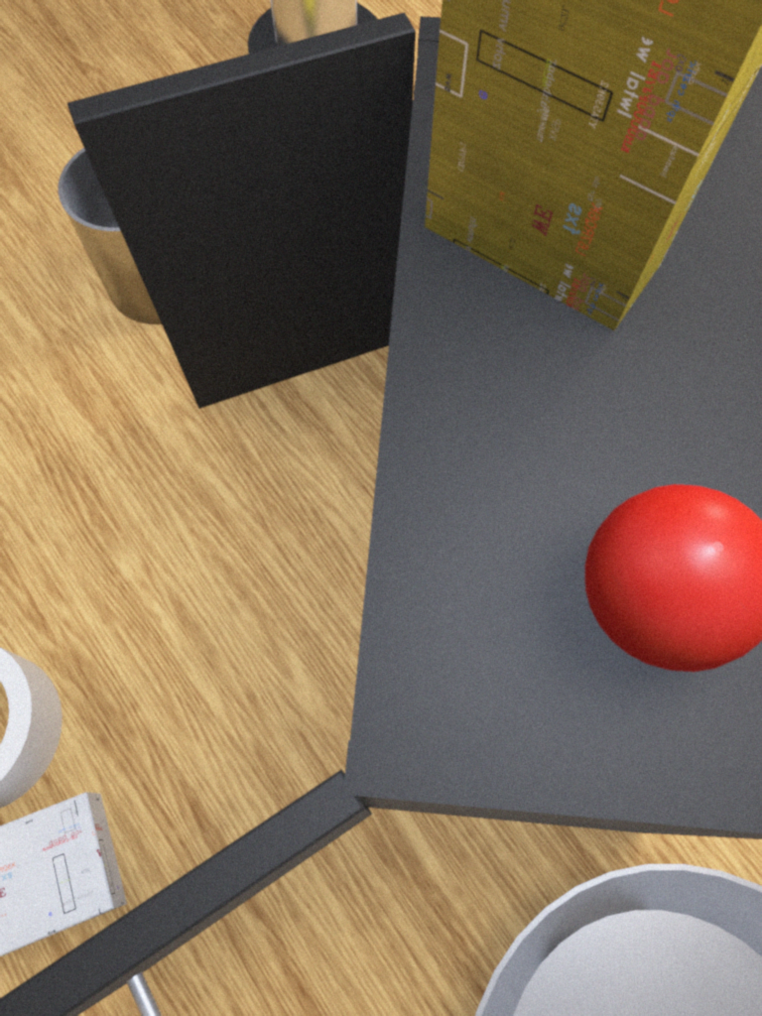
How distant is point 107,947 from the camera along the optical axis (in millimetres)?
224

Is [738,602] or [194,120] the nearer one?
[738,602]

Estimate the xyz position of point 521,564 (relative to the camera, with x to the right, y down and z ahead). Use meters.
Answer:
(0.049, 0.019, 0.267)

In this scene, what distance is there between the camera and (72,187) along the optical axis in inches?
21.66

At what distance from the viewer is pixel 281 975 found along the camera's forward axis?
0.448m

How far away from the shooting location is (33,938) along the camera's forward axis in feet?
1.416

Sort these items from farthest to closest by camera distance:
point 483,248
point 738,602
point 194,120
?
point 194,120, point 483,248, point 738,602

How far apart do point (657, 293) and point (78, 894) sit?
17.23 inches

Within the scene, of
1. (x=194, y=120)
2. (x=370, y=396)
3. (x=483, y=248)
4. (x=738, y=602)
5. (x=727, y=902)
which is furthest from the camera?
(x=370, y=396)

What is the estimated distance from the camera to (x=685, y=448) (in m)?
0.284

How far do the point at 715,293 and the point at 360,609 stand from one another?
1.010 feet

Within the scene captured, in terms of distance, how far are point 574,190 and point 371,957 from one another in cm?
42.3

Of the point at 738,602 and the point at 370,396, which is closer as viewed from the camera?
the point at 738,602

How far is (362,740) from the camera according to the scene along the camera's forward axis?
0.805 feet

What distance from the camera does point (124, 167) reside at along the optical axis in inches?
14.74

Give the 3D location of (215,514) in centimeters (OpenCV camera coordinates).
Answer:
(-11.9, 0.5, 55.6)

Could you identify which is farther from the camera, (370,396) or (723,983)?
(370,396)

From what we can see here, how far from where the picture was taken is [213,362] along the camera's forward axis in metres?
0.540

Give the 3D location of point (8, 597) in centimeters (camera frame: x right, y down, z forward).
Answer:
(-25.7, 6.2, 53.2)

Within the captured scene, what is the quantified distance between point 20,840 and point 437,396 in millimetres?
367

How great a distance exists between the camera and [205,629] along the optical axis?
1.720 ft

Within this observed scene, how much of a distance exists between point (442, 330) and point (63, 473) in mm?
372

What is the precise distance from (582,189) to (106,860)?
435 mm
